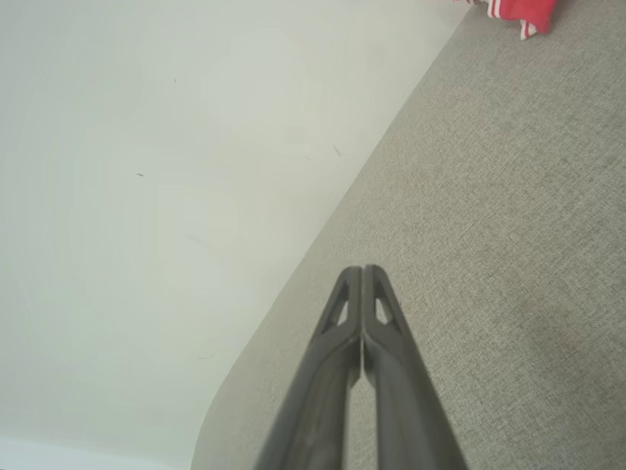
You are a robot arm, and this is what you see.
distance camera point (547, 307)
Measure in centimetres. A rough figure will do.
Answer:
15 cm.
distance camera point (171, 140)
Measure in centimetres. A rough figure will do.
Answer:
61 cm.
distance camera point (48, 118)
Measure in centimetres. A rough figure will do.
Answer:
60 cm.
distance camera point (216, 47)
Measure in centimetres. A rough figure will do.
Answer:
55 cm.
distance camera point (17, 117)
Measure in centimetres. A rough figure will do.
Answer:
59 cm.
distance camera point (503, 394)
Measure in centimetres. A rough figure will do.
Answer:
15 cm.
